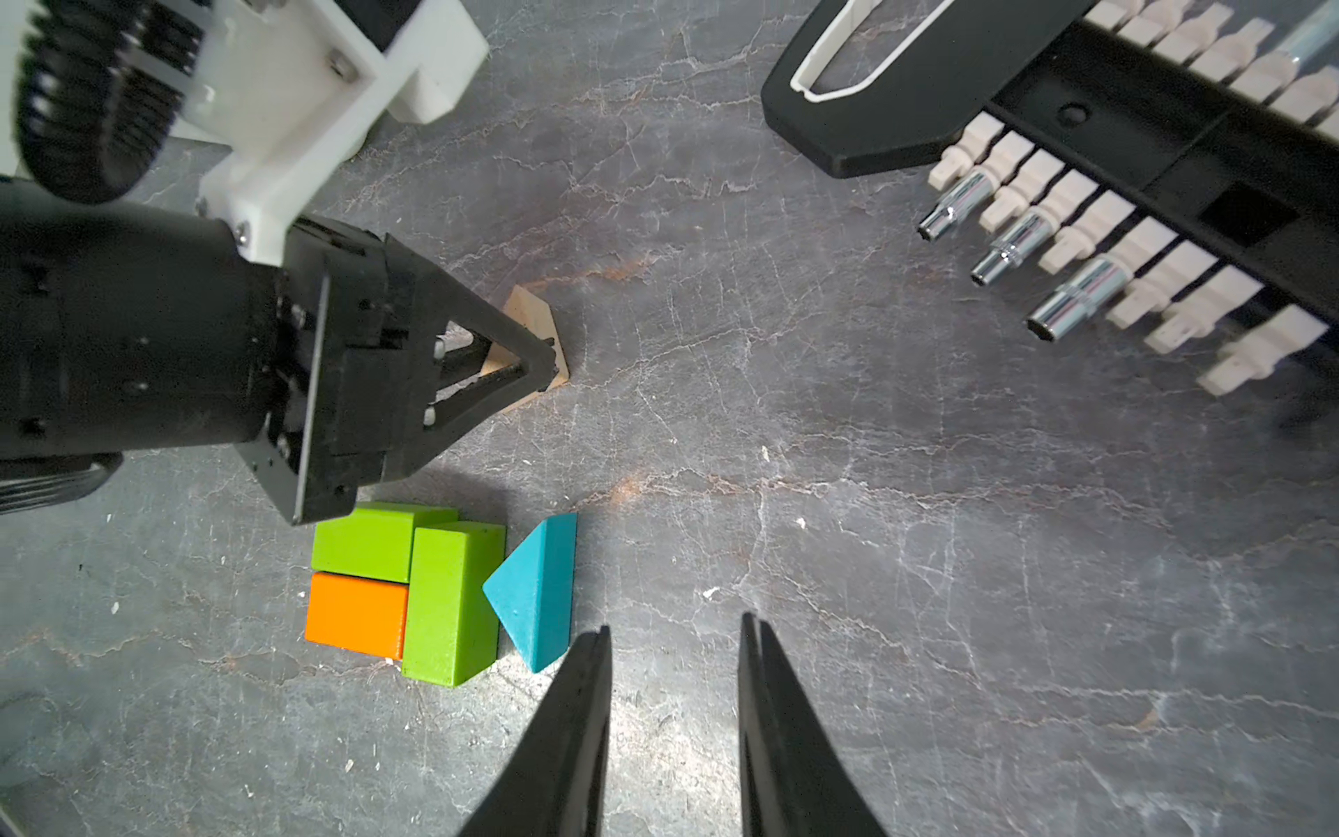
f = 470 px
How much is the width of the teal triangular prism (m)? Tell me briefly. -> 0.039 m wide.
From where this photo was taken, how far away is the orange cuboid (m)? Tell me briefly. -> About 0.223 m.
